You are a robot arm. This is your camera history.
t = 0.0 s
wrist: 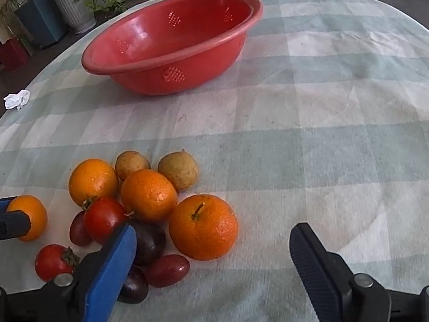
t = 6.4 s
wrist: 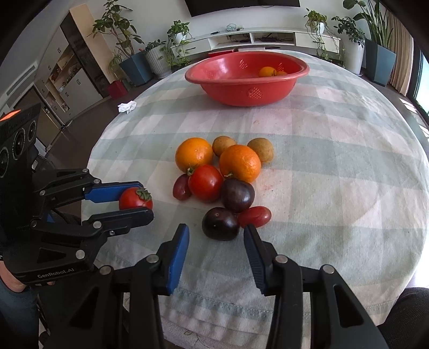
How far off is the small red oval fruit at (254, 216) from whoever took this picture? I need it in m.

0.122

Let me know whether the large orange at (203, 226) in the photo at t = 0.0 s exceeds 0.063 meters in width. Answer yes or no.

no

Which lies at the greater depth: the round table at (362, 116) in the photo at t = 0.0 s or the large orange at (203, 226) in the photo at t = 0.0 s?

round table

